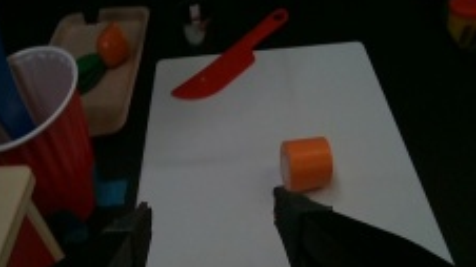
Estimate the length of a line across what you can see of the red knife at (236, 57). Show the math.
Real size ≈ 17.2 cm
Opposite edges: (186, 98), (286, 18)
Size in the image = √((286 - 186)² + (98 - 18)²) = 128 px
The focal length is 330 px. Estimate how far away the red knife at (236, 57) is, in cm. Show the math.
Distance = focal length · real size / size in the image = 330 · 17.2 / 128 = 44.3 cm
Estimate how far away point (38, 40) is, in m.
0.510
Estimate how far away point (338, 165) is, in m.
0.328
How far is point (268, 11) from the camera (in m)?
0.480
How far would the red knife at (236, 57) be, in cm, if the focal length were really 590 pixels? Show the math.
Distance = focal length · real size / size in the image = 590 · 17.2 / 128 = 79.3 cm
